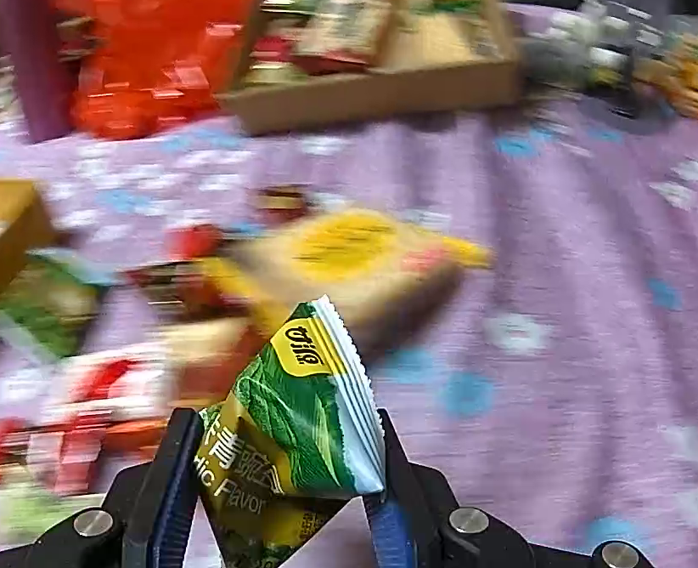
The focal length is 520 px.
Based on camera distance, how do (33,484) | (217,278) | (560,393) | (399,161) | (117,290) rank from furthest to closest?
(399,161), (117,290), (217,278), (560,393), (33,484)

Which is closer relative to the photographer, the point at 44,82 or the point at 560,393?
the point at 560,393

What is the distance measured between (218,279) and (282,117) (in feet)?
0.560

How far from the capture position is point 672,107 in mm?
357

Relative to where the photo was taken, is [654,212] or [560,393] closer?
[560,393]

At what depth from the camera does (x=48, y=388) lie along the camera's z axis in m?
0.213

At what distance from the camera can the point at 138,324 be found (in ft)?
0.789

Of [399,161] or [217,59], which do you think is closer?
[399,161]

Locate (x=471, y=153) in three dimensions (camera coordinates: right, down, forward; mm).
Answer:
(75, -77, 302)

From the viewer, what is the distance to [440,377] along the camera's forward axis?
20.4 centimetres

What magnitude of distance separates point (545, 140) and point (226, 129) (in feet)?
0.756

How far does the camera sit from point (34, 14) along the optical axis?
14.25 inches

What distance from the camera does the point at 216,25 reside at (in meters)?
0.382

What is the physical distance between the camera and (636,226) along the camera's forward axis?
0.255 m

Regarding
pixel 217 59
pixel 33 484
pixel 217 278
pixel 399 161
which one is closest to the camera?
pixel 33 484

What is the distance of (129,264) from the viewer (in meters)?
0.273

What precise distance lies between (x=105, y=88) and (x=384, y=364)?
0.353m

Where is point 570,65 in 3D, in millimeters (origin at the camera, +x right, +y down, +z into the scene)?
(185, -175, 374)

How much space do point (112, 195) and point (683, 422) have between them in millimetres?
354

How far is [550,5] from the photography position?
46.55 inches

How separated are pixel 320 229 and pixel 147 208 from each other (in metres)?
0.137

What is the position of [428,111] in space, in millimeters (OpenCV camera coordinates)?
(55, -114, 337)
